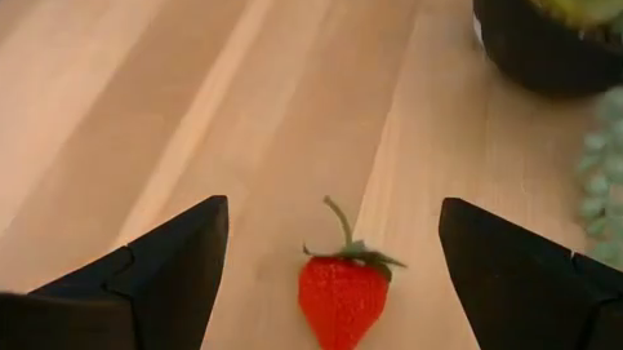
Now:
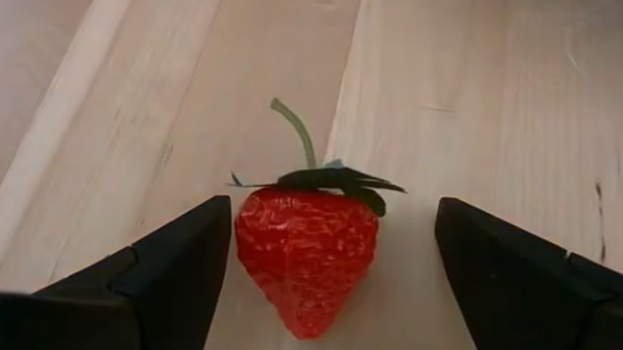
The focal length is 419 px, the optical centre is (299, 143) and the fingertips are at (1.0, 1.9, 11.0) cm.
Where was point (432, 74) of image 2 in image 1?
[428, 186]
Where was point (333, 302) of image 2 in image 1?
[360, 336]
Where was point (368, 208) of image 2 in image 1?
[381, 276]
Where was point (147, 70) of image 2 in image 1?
[229, 159]
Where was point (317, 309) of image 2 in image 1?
[350, 339]
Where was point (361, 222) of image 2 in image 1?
[376, 285]
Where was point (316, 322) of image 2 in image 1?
[347, 347]
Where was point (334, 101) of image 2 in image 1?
[361, 197]
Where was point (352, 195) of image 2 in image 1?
[372, 267]
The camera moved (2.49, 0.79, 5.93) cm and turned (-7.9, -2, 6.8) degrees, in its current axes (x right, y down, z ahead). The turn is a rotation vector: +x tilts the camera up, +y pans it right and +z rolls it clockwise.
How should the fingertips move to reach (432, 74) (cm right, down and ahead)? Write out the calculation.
Same point in image 1: (428, 186)
Lens distortion: small
With the camera's turn undone = (428, 186) rotated by (7.9, 2, -6.8) degrees = (445, 112)
Parallax in y = 112 - 74 = 38 px
Pixels from centre = 112 - 143 = -31 px
Depth = (focal length * move down - pixels from centre * move ahead) / parallax = (419 * 0.79 - (-31) * 5.93) / 38 = (331.01 - (-183.83)) / 38 = 514.84 / 38 = 13.5 cm
Right of the camera = (x - centre x) * depth / focal length = (432 - 299) * 13.5 / 419 = 4.3 cm
Down from the camera = (y - centre y) * depth / focal length = (74 - 143) * 13.5 / 419 = -2.2 cm
Offset = (right, down, depth) - fingertips = (4.3, -2.2, 13.5) - (1.0, 1.9, 11.0) = (3.3, -4.1, 2.5) cm
Between the fingers? no
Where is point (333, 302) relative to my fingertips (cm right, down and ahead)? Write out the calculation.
Same point in image 1: (360, 336)
Lens distortion: small
With the camera's turn undone = (360, 336) rotated by (7.9, 2, -6.8) degrees = (390, 262)
Parallax in x = 390 - 333 = 57 px
Pixels from centre = 390 - 299 = 91 px
Depth = (focal length * move right - pixels from centre * move ahead) / parallax = (419 * 2.49 - 91 * 5.93) / 57 = (1043.31 - 539.63) / 57 = 503.68 / 57 = 8.8 cm
Right of the camera = (x - centre x) * depth / focal length = (333 - 299) * 8.8 / 419 = 0.7 cm
Down from the camera = (y - centre y) * depth / focal length = (302 - 143) * 8.8 / 419 = 3.3 cm
Offset = (right, down, depth) - fingertips = (0.7, 3.3, 8.8) - (1.0, 1.9, 11.0) = (-0.3, 1.4, -2.2) cm
Between the fingers? maybe
